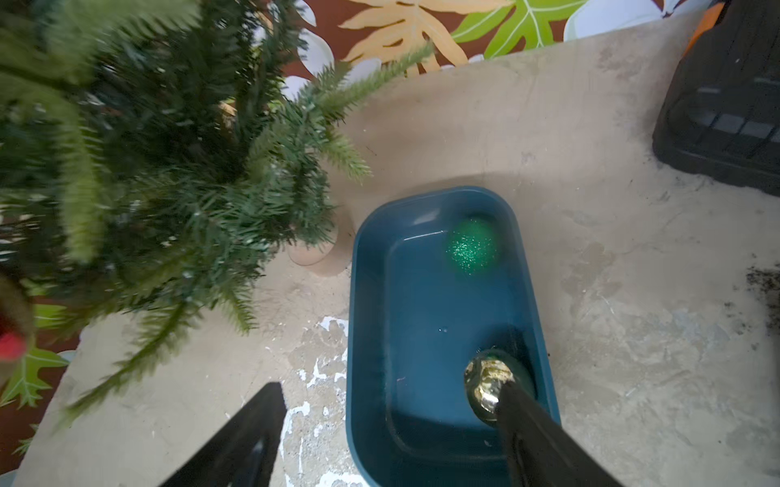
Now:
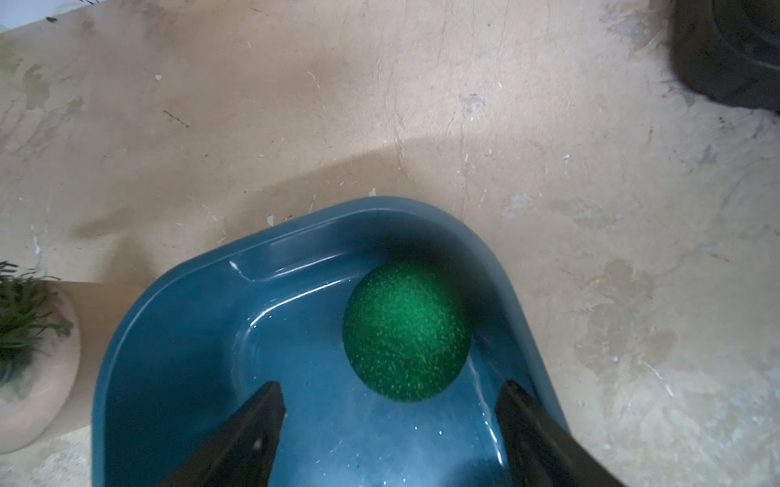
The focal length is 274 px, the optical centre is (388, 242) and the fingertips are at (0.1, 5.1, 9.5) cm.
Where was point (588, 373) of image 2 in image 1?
[567, 295]
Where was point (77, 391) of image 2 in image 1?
[333, 250]
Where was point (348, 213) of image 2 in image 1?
[454, 190]
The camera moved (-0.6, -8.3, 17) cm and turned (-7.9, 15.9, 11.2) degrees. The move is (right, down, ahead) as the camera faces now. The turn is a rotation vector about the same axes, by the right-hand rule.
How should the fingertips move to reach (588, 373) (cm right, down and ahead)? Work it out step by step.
Same point in image 1: (567, 295)
Lens distortion: small
With the camera's turn undone = (567, 295) rotated by (7.9, -15.9, -11.2) degrees = (475, 228)
Shift in y = 228 - 373 = -145 px
Pixels from centre = 228 - 242 = -14 px
Depth = (focal length × move down - pixels from centre × move ahead) / shift = (274 × (-8.3) - (-14) × 17) / (-145) = (-2274.2 - (-238)) / (-145) = -2036.2 / (-145) = 14.0 cm
Right of the camera ≈ 10.3 cm
Down from the camera ≈ 6.3 cm
From the fingertips = (right, down, depth) - fingertips = (10.3, 6.3, 14.0) - (0.1, 5.1, 9.5) = (10.2, 1.2, 4.5) cm
Between the fingers? no
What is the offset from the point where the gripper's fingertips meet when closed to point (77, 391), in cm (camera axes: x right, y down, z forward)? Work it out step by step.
Same point in image 1: (333, 250)
Lens distortion: small
With the camera's turn undone = (333, 250) rotated by (7.9, -15.9, -11.2) degrees = (246, 231)
Shift in x = 246 - 77 = 169 px
Pixels from centre = 246 - 388 = -142 px
Depth = (focal length × move right - pixels from centre × move ahead) / shift = (274 × (-0.6) - (-142) × 17) / 169 = (-164.4 - (-2414)) / 169 = 2249.6 / 169 = 13.3 cm
Right of the camera ≈ -15.2 cm
Down from the camera ≈ 6.7 cm
From the fingertips = (right, down, depth) - fingertips = (-15.2, 6.7, 13.3) - (0.1, 5.1, 9.5) = (-15.3, 1.6, 3.8) cm
Between the fingers? no
